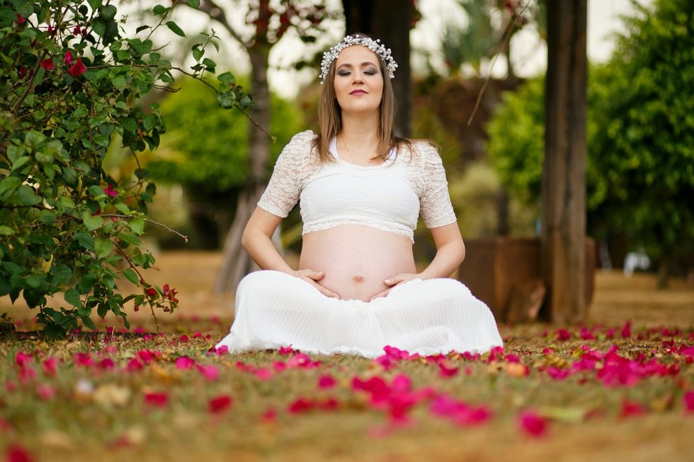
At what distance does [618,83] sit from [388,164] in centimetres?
965

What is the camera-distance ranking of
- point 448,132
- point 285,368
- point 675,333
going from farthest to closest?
1. point 448,132
2. point 675,333
3. point 285,368

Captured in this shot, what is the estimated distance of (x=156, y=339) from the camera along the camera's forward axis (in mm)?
3982

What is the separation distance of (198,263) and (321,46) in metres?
9.19

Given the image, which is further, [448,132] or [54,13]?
[448,132]

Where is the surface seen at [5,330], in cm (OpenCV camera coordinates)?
(-169, 49, 412)

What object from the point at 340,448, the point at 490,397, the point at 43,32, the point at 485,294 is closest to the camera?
the point at 340,448

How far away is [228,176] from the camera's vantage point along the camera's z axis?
2039 cm

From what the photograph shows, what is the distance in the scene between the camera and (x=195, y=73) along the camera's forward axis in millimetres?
4113

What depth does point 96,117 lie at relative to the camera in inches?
147

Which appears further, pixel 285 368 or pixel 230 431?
pixel 285 368

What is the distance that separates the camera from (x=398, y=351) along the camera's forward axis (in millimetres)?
3340

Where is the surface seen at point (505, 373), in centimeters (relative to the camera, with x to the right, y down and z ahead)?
(55, 49, 288)

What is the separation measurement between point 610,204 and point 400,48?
8752 millimetres

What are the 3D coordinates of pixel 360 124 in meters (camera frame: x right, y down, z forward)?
(0.07, -0.53, 4.15)

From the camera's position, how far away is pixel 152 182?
4.29m

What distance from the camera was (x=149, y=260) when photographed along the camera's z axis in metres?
3.83

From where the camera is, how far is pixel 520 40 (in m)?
7.55

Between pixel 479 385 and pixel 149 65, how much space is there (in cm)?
221

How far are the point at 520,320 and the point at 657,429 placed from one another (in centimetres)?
483

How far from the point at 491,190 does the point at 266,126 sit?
53.6 ft

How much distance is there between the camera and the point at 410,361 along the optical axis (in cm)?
316

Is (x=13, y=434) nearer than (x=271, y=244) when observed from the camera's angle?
Yes
